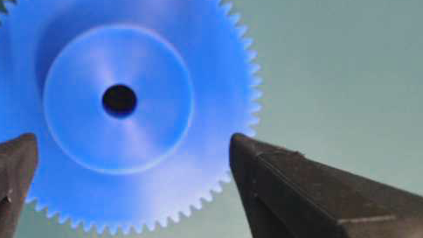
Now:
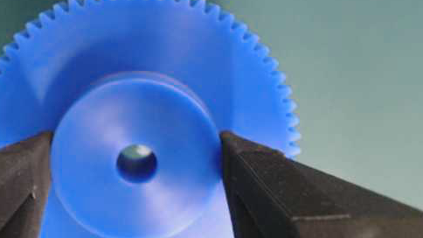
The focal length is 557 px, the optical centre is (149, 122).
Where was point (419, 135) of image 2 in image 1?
[414, 76]
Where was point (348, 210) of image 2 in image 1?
on the gripper
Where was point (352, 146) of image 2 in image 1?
[340, 91]
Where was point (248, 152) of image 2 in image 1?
on the gripper
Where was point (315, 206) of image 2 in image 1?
on the gripper
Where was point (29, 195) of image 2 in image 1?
on the gripper
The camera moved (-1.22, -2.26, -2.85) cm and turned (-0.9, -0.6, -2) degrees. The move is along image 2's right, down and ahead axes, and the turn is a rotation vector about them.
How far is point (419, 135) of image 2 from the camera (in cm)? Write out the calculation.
Same point in image 1: (414, 76)
Lens distortion: small
Corrected for the turn = (414, 76) rotated by (0.9, 0.6, 2) degrees = (423, 76)
Parallax in y = 76 - 135 = -59 px
Pixels from centre = 76 - 122 = -46 px
Depth = (focal length · move down - pixels from centre · move ahead) / parallax = (557 · (-2.26) - (-46) · (-2.85)) / (-59) = (-1258.82 - 131.1) / (-59) = -1389.92 / (-59) = 23.6 cm
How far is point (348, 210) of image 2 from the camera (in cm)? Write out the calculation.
Same point in image 1: it moves with the camera, so can't triangulate
Depth ≈ 10.0 cm
